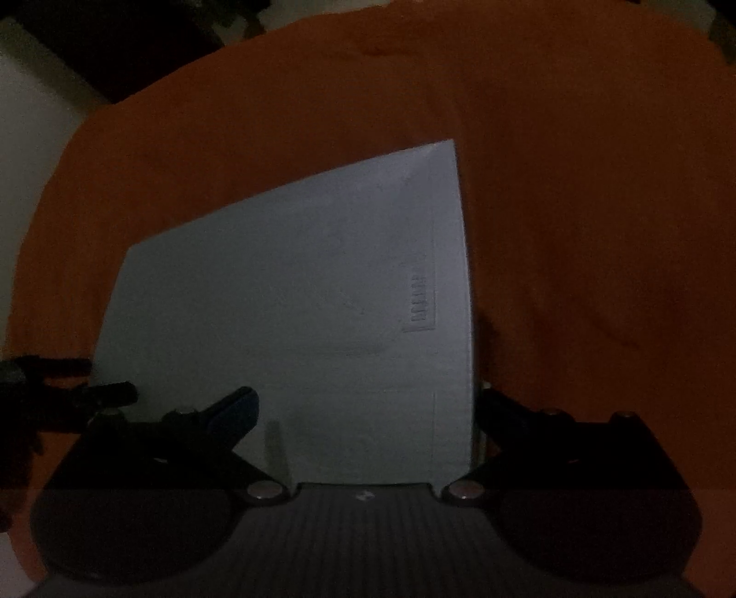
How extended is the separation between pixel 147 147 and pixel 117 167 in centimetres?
11.8

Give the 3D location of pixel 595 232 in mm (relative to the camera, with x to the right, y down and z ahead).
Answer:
(233, -83, 297)

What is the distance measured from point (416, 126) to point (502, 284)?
22.7 cm

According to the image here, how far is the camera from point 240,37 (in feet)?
4.145

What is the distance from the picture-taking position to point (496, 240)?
1.076 feet

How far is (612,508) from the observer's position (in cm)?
4.4

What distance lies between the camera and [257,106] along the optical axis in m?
0.485

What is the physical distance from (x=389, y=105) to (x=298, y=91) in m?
0.175

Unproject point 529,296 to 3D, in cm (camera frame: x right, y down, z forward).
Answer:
(15.1, -1.5, 30.6)

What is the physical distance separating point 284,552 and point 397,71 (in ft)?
1.817

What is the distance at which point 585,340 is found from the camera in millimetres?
278

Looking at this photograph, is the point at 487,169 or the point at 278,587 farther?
the point at 487,169

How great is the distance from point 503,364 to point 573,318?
0.083 meters

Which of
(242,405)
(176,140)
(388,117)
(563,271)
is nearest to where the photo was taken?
(242,405)

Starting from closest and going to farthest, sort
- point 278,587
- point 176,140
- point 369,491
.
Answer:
point 278,587
point 369,491
point 176,140

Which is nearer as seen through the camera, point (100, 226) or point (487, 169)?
point (487, 169)

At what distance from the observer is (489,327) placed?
312 mm

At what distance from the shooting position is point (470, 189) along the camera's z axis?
349 mm

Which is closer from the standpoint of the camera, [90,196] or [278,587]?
[278,587]

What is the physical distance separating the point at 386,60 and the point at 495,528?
584 mm

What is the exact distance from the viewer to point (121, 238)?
0.510 metres

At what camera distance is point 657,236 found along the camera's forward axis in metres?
0.274

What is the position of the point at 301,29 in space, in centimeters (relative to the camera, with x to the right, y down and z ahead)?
(-15.2, -59.7, 53.0)
